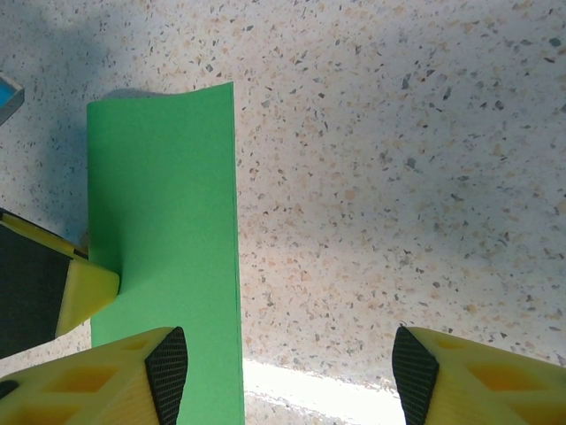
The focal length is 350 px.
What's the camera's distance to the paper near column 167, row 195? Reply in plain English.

The picture puts the paper near column 167, row 195 at a depth of 18.2 centimetres.

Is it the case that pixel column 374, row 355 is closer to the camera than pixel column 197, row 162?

yep

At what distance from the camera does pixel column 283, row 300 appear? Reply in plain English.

From the lens, pixel column 283, row 300 is about 15.9 centimetres away.

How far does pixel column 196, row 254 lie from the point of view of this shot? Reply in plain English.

The camera is separated from pixel column 196, row 254 by 17.6 centimetres.

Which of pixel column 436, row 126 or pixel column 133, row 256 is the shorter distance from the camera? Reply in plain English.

Between pixel column 436, row 126 and pixel column 133, row 256, the one more in the foreground is pixel column 436, row 126.

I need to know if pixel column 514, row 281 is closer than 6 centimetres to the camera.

nope

